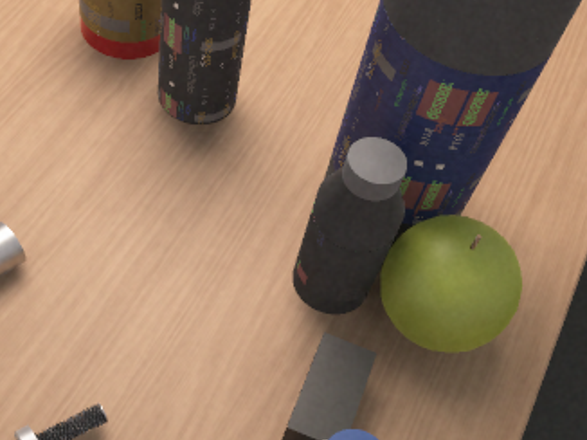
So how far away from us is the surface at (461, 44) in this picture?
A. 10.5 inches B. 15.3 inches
B. 15.3 inches
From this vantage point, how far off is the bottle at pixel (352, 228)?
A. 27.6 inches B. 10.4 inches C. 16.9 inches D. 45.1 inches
C. 16.9 inches
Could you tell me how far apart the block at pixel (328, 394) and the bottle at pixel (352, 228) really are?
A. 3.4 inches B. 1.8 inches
A. 3.4 inches
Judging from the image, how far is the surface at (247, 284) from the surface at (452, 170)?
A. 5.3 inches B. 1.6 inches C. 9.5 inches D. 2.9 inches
A. 5.3 inches
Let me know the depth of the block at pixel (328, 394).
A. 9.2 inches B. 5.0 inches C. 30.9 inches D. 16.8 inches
D. 16.8 inches
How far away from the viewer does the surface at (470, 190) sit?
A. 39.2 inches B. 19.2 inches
B. 19.2 inches
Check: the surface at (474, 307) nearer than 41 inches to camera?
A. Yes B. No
A. Yes
